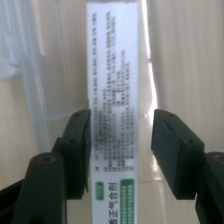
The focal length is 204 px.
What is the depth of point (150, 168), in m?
0.21
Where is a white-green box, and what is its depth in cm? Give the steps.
Position in the image: (114, 93)
Edge pixels: (91, 112), (138, 112)
Size in the image = 138 - 91 = 47 px
True size ~ 2.6 cm
Distance from the camera = focal length * true size / size in the image = 204 * 2.6 / 47 = 11.3 cm
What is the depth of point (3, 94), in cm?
20.5
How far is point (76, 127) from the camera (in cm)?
8.2
